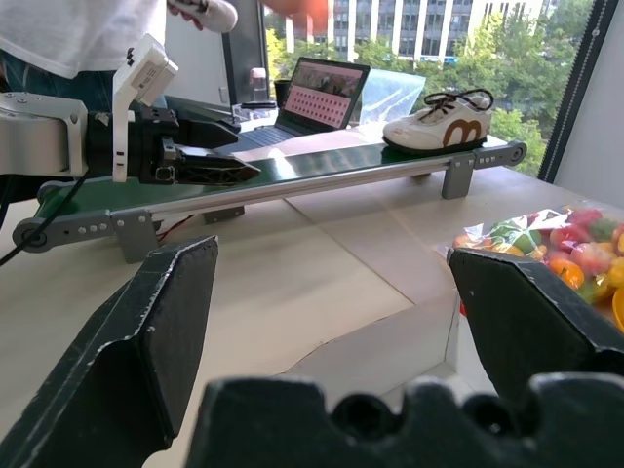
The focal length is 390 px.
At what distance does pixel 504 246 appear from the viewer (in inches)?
15.56

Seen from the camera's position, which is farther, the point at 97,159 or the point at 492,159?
the point at 492,159

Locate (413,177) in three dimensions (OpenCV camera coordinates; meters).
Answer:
(0.175, -0.095, 0.638)

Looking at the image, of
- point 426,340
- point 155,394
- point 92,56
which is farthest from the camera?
point 92,56

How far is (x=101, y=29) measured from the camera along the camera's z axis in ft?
2.524

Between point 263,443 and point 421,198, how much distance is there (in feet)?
1.857

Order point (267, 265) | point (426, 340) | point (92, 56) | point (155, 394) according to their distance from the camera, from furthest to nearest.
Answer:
point (92, 56), point (267, 265), point (426, 340), point (155, 394)

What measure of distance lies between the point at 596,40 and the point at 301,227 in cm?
72.3

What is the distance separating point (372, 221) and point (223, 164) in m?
0.220

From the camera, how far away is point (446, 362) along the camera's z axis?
12.44 inches

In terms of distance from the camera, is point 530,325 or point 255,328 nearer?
point 530,325

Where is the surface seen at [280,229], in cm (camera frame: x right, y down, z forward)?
(-3.5, -0.7, 49.2)

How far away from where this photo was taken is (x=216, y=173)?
0.385m

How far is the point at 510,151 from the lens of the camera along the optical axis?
57.9cm

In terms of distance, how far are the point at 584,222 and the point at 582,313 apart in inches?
16.00

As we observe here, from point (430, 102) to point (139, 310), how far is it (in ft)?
1.853

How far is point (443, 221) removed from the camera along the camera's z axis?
512mm

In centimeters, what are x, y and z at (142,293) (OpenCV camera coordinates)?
(-2.9, 1.0, 6.6)

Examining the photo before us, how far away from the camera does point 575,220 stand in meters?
0.396

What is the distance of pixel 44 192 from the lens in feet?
1.384

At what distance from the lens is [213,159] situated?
1.220ft

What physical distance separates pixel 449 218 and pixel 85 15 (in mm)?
788

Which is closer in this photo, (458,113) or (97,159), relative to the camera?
(97,159)
